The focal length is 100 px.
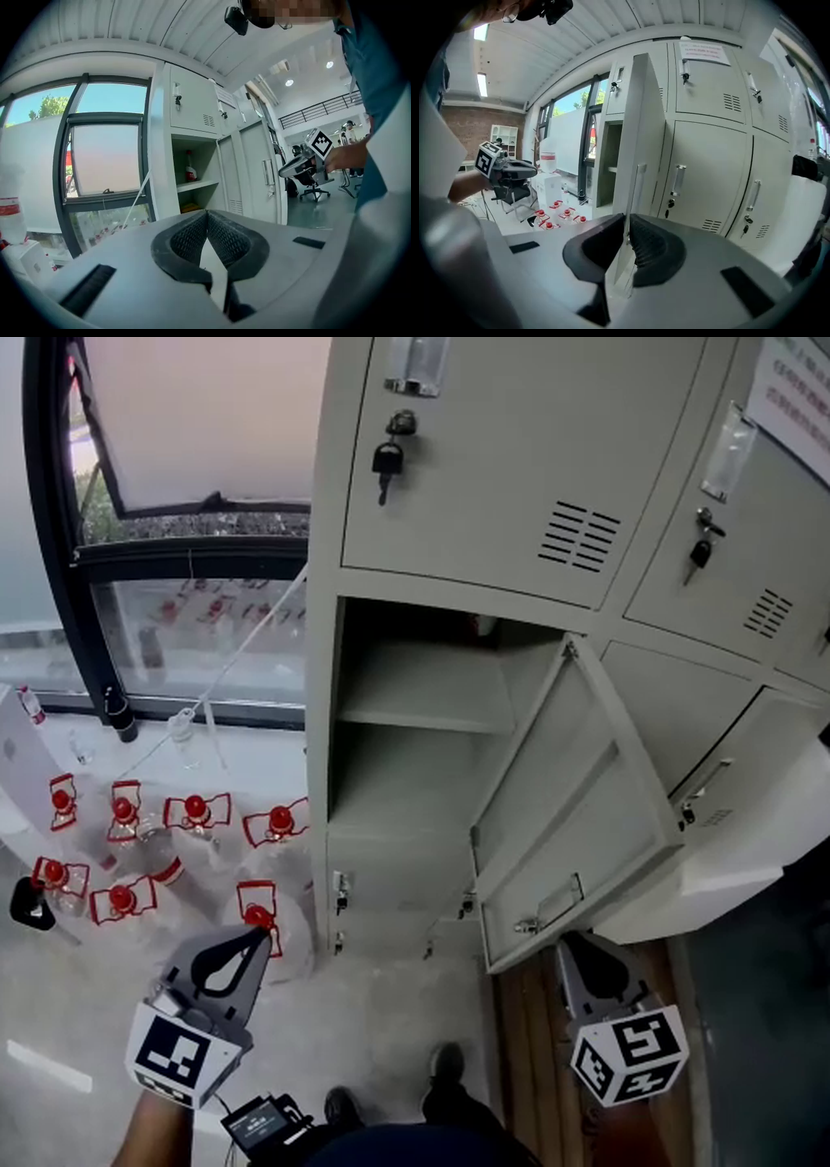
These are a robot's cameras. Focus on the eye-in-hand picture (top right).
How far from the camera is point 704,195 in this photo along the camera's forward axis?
267mm

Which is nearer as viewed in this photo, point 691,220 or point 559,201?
point 691,220

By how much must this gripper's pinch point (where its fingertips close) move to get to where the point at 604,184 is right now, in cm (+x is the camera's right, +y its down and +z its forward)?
(-10.3, 4.7, 37.6)

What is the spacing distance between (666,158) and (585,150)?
1.491 meters

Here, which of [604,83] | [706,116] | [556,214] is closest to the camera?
[706,116]

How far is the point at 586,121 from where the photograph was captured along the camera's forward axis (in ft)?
4.757

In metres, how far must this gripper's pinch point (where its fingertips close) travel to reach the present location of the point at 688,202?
0.299

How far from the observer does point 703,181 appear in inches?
10.59

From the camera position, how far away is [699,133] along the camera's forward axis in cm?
26.8

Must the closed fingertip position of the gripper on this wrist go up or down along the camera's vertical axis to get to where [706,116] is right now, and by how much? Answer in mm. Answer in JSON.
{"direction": "up", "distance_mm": 216}

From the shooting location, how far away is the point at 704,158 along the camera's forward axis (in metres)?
0.266

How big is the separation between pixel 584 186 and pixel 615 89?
1.634 m

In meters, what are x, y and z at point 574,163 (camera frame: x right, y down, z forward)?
(-1.000, -0.017, 1.772)

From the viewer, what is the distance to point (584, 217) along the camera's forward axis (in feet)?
3.342

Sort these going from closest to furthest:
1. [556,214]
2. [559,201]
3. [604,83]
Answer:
[556,214] < [559,201] < [604,83]

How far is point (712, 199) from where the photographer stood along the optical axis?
25.6cm

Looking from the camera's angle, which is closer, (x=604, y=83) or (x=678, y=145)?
(x=678, y=145)

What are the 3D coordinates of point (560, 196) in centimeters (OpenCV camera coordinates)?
(-105.8, 50.1, 134.7)

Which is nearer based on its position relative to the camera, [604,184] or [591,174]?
[604,184]

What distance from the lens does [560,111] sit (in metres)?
2.043

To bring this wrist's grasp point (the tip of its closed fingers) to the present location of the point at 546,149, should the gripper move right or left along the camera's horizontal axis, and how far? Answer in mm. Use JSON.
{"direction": "left", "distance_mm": 1111}

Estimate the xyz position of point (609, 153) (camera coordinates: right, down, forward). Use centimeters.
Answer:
(-8.2, -5.5, 47.6)

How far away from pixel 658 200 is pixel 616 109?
0.412m

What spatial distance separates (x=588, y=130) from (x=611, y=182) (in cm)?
131.4

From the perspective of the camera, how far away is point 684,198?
297mm

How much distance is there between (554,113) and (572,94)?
2.866 ft

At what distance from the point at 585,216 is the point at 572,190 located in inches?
33.21
